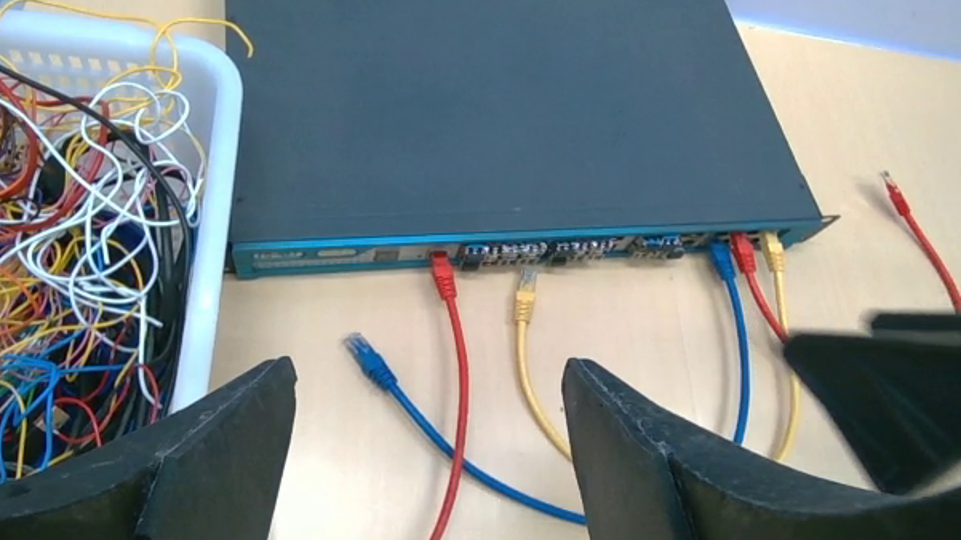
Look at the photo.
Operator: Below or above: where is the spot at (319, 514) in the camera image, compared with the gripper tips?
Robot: below
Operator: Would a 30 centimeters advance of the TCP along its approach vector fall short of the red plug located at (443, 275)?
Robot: nope
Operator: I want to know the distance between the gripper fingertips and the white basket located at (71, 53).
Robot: 31.9 centimeters
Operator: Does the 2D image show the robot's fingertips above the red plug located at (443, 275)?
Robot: nope
